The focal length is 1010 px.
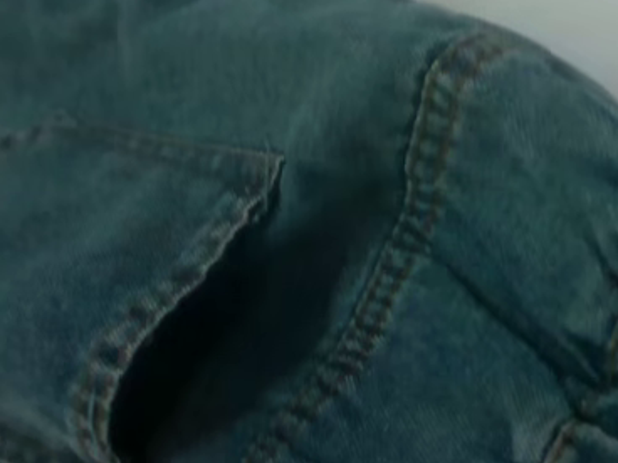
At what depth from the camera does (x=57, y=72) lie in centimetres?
31.3

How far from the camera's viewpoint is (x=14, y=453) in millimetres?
260

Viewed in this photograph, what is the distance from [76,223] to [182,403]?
0.174ft

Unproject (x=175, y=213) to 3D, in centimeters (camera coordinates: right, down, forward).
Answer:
(-3.4, -0.4, 25.8)

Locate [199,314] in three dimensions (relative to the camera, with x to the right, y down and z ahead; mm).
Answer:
(-28, 21, 258)

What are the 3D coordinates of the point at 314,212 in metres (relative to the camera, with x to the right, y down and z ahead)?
(0.002, -0.005, 0.261)

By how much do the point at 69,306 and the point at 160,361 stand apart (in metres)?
0.027

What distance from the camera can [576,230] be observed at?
0.787 feet

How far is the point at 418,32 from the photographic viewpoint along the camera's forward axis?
26.4 cm

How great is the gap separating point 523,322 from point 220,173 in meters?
0.086

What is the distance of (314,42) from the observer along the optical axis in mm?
275

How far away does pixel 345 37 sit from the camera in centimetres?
27.2

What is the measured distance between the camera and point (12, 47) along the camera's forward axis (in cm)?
32.4

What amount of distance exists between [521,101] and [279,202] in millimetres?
66

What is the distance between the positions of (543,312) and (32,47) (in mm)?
180

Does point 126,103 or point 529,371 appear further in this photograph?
point 126,103

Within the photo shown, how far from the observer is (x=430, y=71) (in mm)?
256

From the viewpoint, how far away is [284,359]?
0.257 m

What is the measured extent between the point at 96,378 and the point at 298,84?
9.3cm
